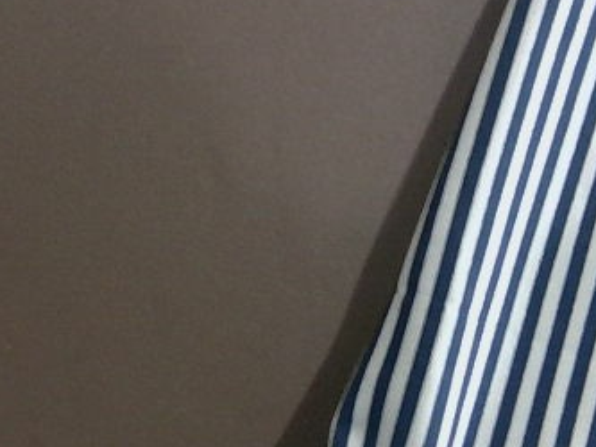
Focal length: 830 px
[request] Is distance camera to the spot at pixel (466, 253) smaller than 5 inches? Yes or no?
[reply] no
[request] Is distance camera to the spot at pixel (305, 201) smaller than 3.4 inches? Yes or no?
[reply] no
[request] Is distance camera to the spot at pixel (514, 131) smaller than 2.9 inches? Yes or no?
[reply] no
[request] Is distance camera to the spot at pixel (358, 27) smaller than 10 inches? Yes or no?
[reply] yes
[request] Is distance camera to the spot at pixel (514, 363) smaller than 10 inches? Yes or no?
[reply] yes
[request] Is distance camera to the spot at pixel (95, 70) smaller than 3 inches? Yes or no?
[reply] no
